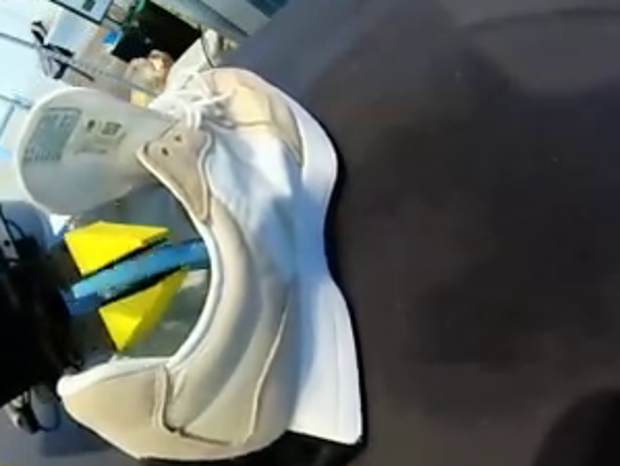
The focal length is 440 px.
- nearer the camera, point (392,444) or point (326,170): point (392,444)
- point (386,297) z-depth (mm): 207
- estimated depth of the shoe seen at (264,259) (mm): 179
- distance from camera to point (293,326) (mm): 183
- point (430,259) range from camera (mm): 201
